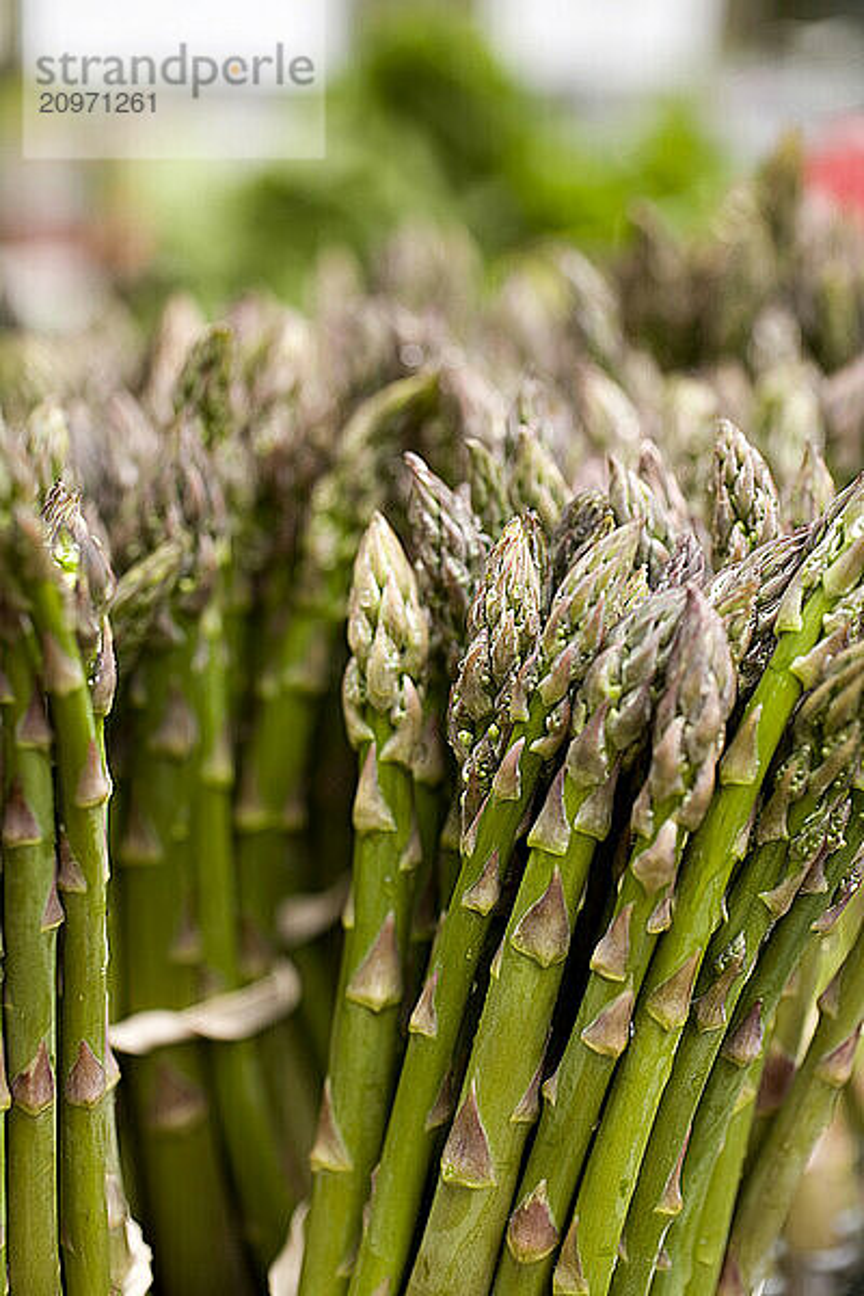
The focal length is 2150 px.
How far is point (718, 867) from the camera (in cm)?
34.6
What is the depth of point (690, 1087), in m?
0.36
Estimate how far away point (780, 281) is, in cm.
54.5
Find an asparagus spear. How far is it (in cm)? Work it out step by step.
Location: (219, 923)
Opposite edges: (206, 521), (264, 1266)
Size in pixels = √((264 − 206)² + (1266 − 521)²) = 747 px
True size ≈ 15.0 cm
Distance from the camera = focal length × true size ÷ size in pixels = 2150 × 15.0 ÷ 747 = 43.2 cm
